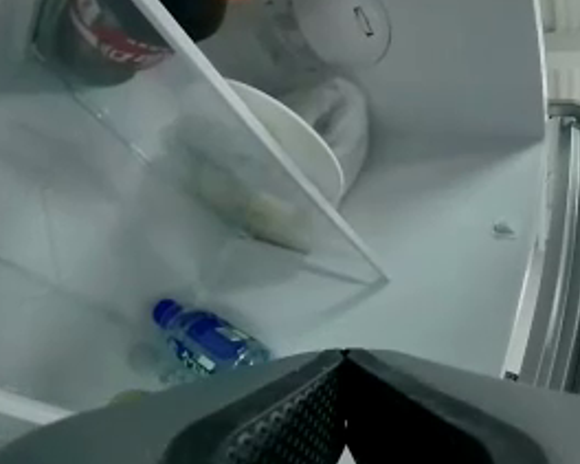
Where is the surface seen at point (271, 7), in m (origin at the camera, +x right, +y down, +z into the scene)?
(-0.030, -0.264, 0.345)

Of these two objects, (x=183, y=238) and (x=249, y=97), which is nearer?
(x=249, y=97)

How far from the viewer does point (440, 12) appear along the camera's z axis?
255 millimetres

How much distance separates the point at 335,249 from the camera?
0.421 metres

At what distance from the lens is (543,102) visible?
0.283 m

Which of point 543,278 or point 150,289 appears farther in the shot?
point 150,289

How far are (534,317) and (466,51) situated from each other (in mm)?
277

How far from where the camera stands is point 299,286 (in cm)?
43.2

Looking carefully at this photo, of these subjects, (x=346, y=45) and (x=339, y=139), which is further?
(x=339, y=139)

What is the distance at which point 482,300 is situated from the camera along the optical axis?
296 millimetres

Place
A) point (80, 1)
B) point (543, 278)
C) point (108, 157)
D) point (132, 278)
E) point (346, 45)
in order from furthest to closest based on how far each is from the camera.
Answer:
1. point (132, 278)
2. point (108, 157)
3. point (346, 45)
4. point (543, 278)
5. point (80, 1)

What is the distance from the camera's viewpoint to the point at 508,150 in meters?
0.344

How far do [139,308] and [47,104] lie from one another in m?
0.283

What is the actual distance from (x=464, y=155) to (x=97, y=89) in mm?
454

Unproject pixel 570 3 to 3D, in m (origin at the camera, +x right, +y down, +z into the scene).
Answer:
(1.304, -1.074, 1.006)

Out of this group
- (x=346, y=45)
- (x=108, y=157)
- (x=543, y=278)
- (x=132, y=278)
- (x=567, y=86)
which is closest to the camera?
(x=543, y=278)

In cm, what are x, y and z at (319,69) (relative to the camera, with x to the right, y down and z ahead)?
(3.4, -20.8, 39.3)

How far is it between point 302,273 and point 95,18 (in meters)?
0.353

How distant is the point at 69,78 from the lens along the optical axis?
0.325 m

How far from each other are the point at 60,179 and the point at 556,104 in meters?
0.614

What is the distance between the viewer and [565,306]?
0.245 meters

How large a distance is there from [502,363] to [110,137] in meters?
0.497

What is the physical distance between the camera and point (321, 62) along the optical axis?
14.97 inches
